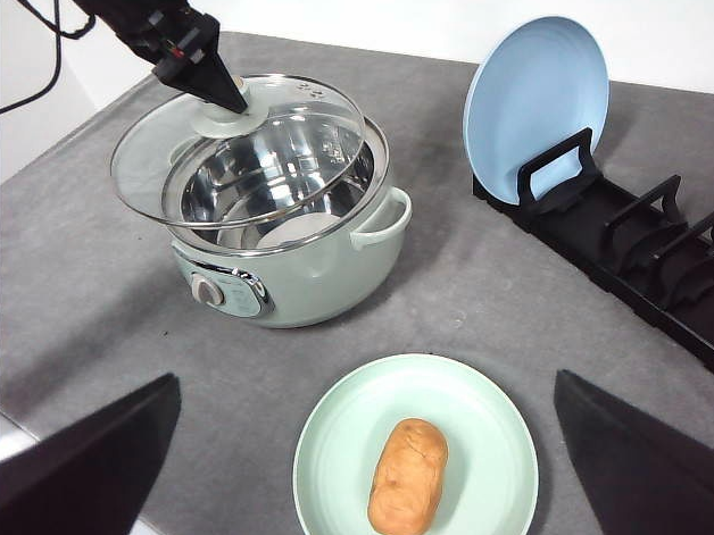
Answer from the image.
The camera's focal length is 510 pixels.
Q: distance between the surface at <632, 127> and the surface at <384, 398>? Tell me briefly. It's about 49.5 centimetres.
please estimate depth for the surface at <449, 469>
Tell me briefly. 43.4 centimetres.
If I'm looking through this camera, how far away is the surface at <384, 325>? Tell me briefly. The camera is 54.5 centimetres from the surface at <384, 325>.
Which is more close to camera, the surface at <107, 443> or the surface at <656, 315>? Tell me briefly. The surface at <107, 443> is the nearer one.
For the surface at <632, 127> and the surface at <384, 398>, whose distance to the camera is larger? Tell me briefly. The surface at <632, 127> is farther.
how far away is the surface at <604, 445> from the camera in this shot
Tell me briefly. The depth is 9.2 centimetres.
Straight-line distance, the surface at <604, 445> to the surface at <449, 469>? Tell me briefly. They're about 37.1 centimetres apart.
